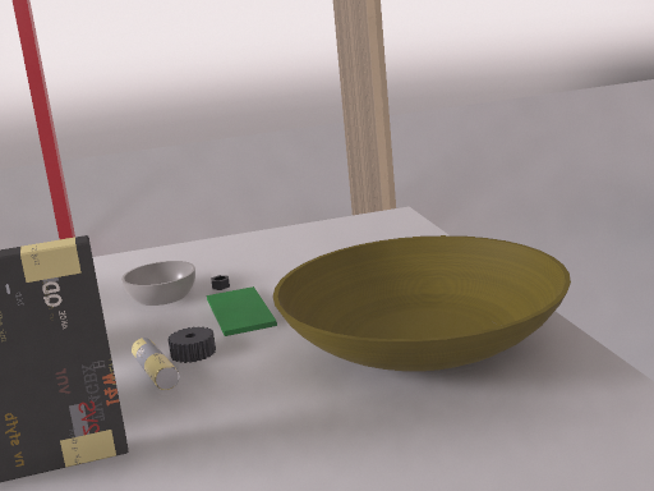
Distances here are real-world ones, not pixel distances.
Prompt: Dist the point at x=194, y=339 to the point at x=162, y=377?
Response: about 44 millimetres

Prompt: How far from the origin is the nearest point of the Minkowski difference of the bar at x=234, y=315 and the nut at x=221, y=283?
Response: about 15 millimetres

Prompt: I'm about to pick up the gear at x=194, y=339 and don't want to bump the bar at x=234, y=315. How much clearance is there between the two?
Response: about 13 millimetres

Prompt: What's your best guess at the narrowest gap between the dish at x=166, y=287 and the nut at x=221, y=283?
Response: about 12 millimetres

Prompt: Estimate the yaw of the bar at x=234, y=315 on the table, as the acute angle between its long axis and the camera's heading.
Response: about 15°

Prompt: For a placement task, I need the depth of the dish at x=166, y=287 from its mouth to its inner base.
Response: about 15 millimetres

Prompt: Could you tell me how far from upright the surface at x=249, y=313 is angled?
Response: about 90°

